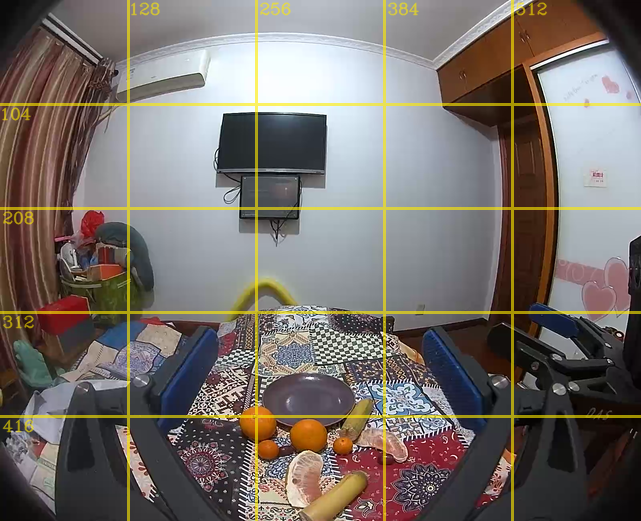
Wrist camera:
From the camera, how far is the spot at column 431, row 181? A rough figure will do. 6 ft
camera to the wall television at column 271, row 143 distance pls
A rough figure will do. 5 ft
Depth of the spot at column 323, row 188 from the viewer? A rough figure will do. 5 ft
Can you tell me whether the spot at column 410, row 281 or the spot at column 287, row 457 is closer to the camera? the spot at column 287, row 457
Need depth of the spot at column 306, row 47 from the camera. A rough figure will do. 5 ft
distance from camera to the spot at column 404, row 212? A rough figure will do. 6 ft
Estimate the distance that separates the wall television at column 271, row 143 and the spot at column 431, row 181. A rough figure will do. 4 ft
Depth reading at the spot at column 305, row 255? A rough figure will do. 6 ft
